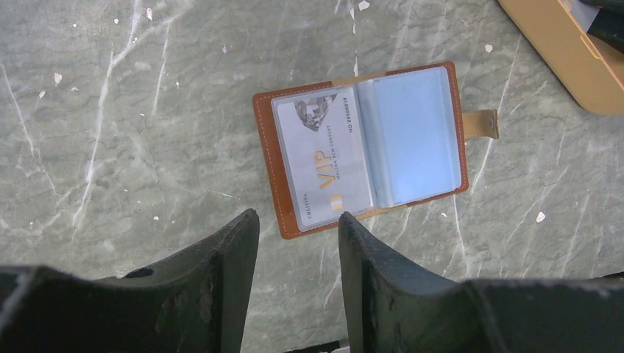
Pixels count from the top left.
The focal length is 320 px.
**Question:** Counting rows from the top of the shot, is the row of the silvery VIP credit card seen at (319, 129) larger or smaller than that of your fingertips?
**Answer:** smaller

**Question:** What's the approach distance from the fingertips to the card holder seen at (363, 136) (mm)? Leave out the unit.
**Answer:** 88

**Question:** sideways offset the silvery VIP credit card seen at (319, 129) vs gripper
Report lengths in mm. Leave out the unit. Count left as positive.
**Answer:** -11

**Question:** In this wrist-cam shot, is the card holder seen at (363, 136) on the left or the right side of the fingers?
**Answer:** right

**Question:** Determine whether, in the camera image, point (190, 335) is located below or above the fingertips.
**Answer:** below

